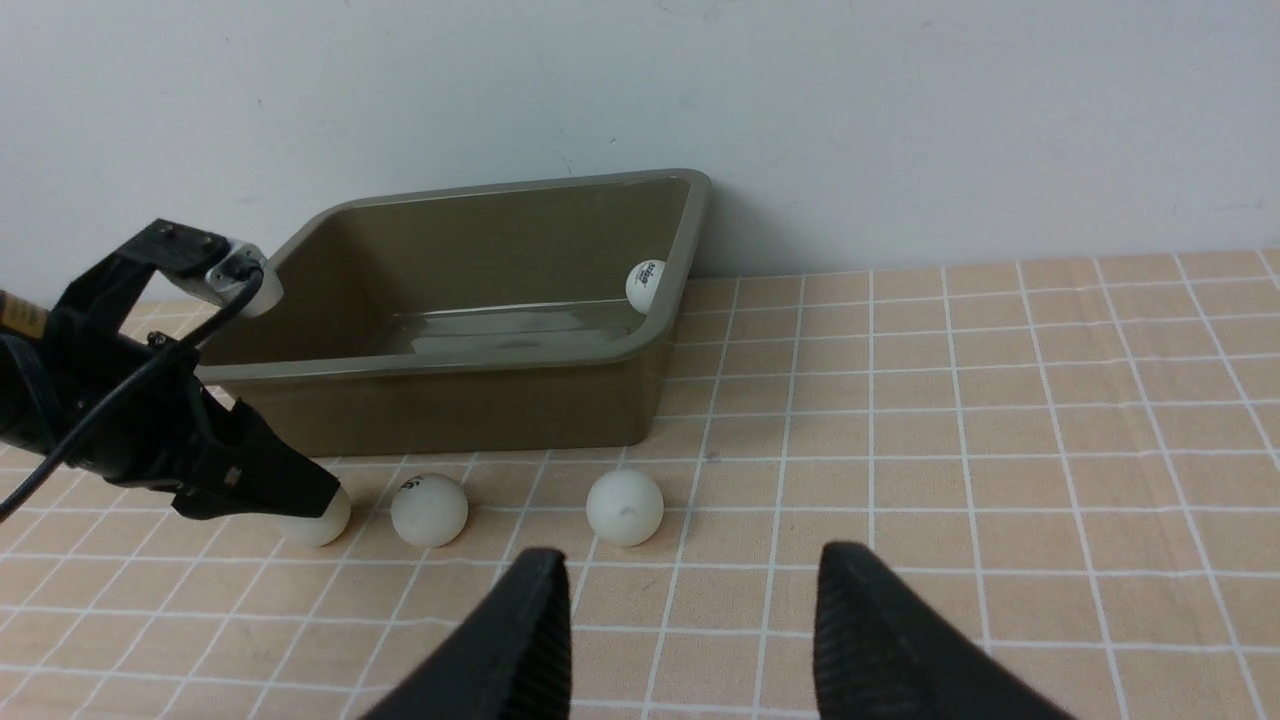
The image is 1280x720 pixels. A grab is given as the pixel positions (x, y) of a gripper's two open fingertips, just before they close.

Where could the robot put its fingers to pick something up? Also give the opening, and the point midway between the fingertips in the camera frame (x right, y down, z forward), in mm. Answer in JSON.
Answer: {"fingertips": [[580, 530], [681, 522]], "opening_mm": 54, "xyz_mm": [-16, 79, 475]}

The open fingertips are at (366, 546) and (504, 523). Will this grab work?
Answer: Yes

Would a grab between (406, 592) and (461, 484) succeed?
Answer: No

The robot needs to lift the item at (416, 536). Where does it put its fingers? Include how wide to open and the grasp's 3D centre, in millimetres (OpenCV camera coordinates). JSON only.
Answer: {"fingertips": [[383, 542], [491, 519]], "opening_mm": 61, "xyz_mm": [-123, 86, 502]}

